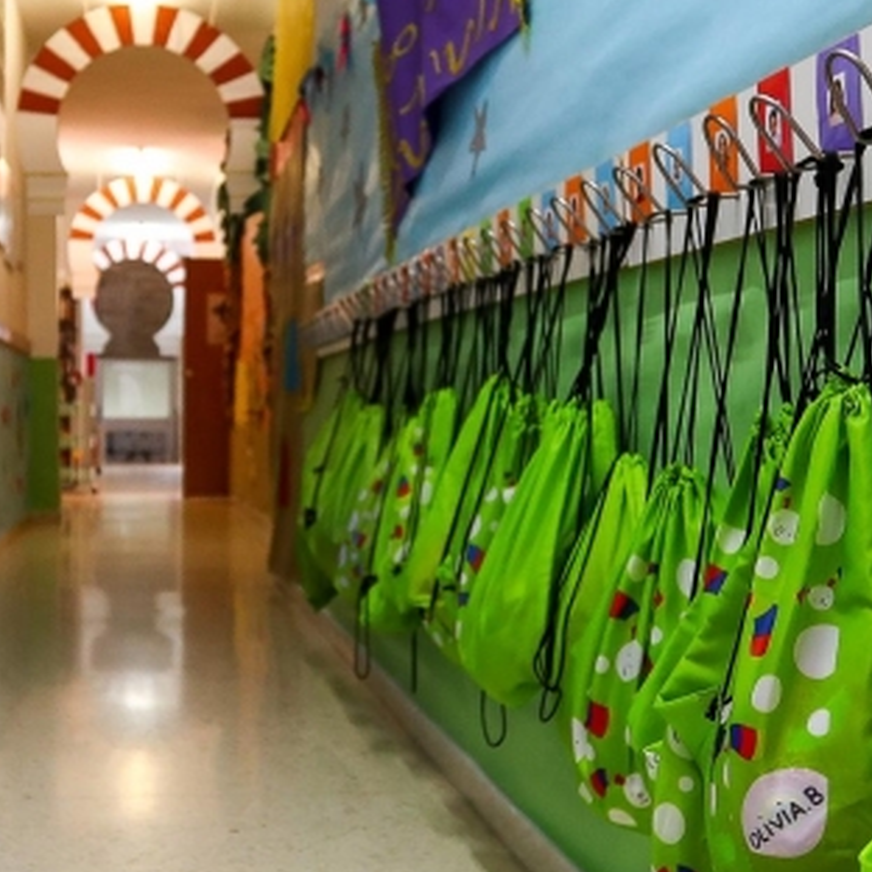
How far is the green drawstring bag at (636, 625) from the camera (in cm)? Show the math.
Edges: (670, 465), (602, 815)
Actual size ≈ 39.0 cm
Size in the image = √((670 - 602)² + (815 - 465)²) = 357 px
Focal length ≈ 1380 px
Distance from the camera = focal length · actual size / size in the image = 1380 · 39.0 / 357 = 150.8 cm
